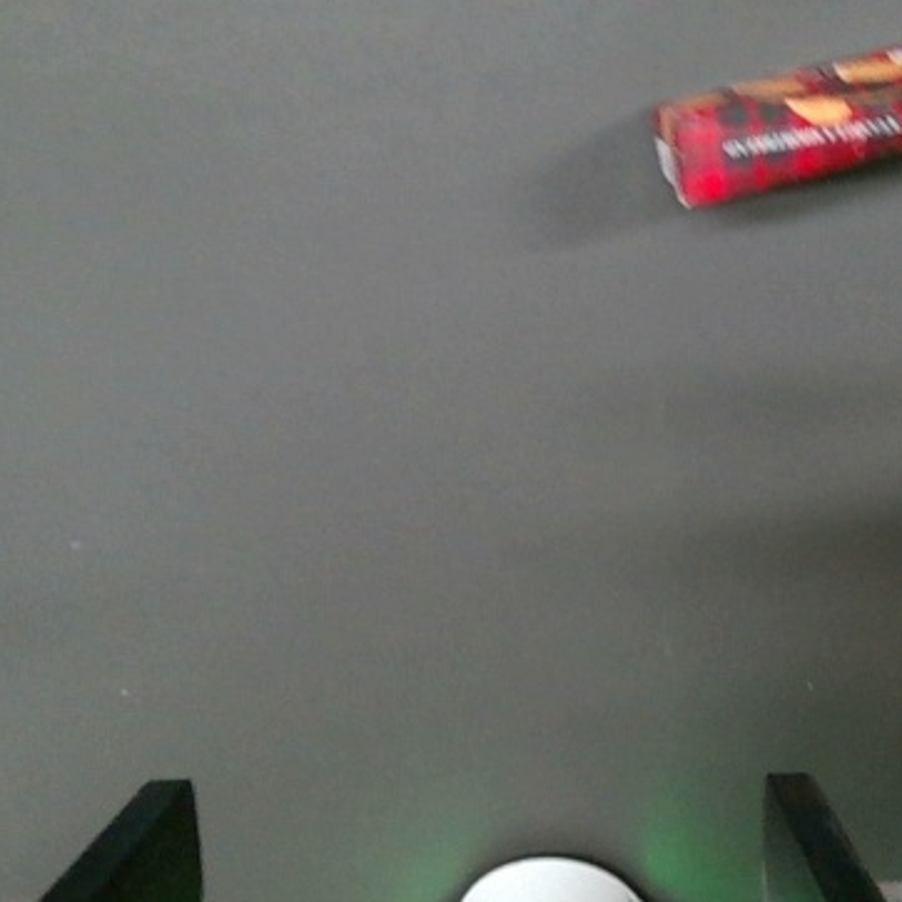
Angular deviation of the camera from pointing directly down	21°
